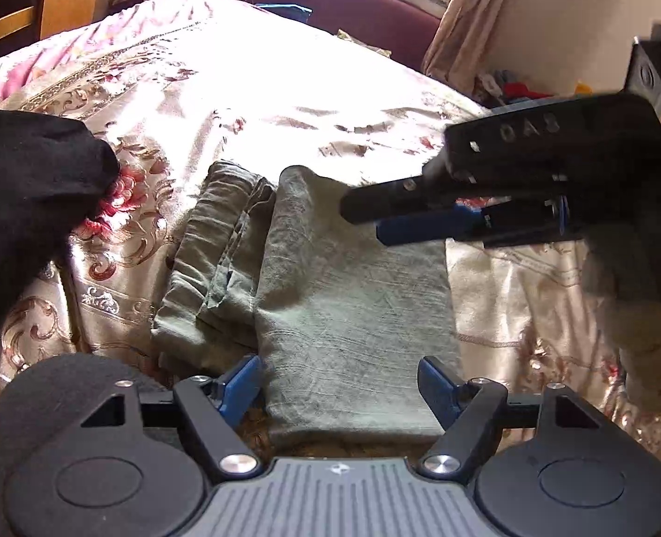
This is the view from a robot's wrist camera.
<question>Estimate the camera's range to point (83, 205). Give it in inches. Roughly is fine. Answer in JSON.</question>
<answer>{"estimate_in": 8}</answer>
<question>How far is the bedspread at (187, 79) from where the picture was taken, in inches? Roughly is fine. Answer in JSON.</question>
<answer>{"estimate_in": 16}</answer>
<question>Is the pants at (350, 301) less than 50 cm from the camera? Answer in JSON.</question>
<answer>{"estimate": true}</answer>
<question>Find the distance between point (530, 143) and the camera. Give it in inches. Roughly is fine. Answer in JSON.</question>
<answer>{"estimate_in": 4}</answer>
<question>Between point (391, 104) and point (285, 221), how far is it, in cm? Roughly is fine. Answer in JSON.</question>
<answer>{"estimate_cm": 56}</answer>
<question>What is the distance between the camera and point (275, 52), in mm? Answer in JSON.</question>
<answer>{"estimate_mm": 644}</answer>
